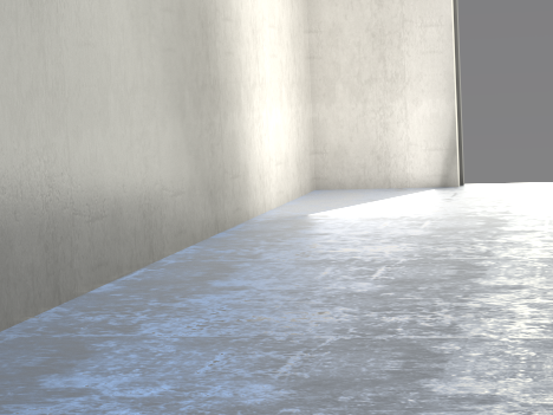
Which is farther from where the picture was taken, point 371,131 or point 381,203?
point 371,131

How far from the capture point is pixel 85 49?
15.6 ft

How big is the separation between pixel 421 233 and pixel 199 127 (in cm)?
142

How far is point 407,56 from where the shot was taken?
8.38m

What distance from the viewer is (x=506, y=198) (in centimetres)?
746

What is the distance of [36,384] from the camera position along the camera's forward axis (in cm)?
329

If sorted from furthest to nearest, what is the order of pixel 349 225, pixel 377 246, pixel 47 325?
pixel 349 225 → pixel 377 246 → pixel 47 325

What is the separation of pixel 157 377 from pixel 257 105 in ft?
13.5

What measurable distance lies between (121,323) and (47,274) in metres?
0.50

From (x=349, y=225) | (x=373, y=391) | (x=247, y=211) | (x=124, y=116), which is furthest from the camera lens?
(x=247, y=211)

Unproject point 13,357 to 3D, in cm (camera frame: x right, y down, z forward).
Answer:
(-88, 50, 365)

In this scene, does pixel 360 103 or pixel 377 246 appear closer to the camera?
pixel 377 246

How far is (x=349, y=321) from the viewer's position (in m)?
3.88

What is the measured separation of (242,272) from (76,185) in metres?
0.90

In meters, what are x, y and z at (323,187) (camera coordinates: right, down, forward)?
(0.39, -0.17, 8.71)

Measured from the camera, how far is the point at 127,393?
3140mm

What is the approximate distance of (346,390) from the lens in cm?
301

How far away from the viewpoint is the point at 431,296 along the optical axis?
13.9ft

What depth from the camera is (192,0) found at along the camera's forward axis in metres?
6.03

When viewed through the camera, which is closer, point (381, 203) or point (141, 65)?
point (141, 65)

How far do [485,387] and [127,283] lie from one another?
7.73ft

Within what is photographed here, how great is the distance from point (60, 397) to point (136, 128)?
7.66ft

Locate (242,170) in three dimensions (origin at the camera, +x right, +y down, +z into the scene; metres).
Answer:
(-0.22, -0.24, 6.89)
